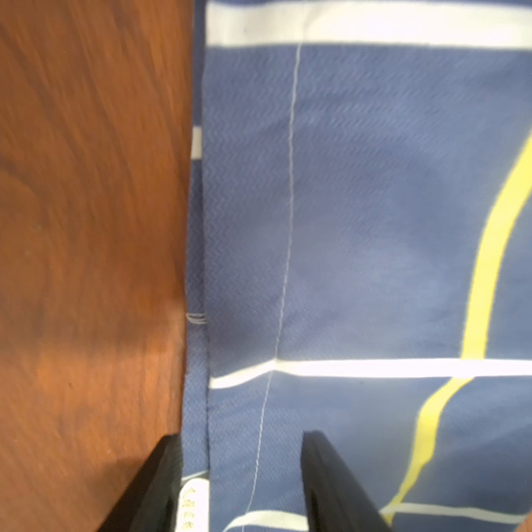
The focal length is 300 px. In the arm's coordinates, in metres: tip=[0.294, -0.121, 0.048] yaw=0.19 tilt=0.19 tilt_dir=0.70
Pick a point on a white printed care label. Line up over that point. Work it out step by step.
White printed care label: pixel (193, 505)
Going straight down, the gripper lands at: (234, 363)
Offset right in the image ≈ -0.023 m
Offset up in the image ≈ -0.084 m
Image right, in the arm's axes = (cos(yaw), sin(yaw)) = (cos(0.19), sin(0.19)) = (0.982, 0.189)
Image up, in the arm's axes = (-sin(yaw), cos(yaw)) = (-0.189, 0.982)
Move = offset right × image right + offset up × image up = -0.023 × (0.982, 0.189) + (-0.084) × (-0.189, 0.982) = (-0.007, -0.087) m
New position = tip + move = (0.294, -0.121) + (-0.007, -0.087) = (0.287, -0.208) m
Distance to move = √((-0.007)² + (-0.087)²) = 0.087 m
Lined up to begin with (within 0.02 m)? 0.087 ≥ 0.02, so no
